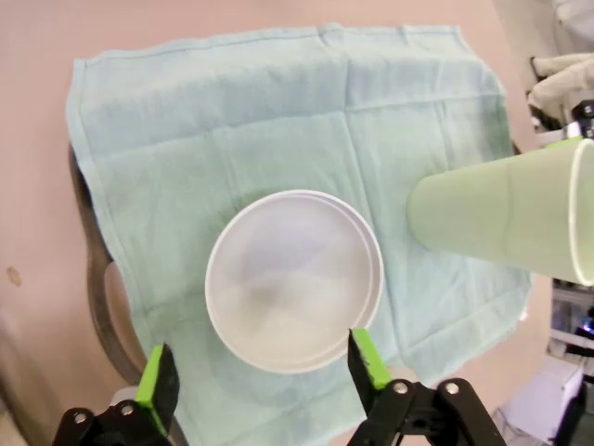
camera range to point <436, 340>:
0.293 meters
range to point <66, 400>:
0.205 meters
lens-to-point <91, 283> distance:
0.184 meters
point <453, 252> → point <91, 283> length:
0.266 meters
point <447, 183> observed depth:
0.229 meters
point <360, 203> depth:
0.264 meters
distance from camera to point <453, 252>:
0.251 meters
